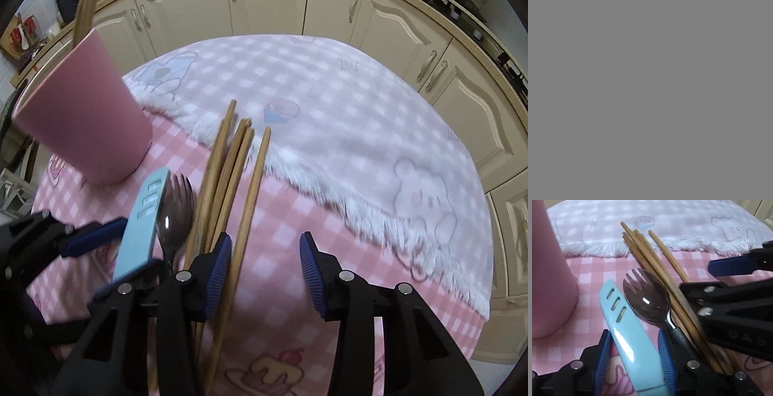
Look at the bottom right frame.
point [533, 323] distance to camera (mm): 91
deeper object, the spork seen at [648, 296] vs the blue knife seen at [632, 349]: spork
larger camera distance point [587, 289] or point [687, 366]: point [587, 289]
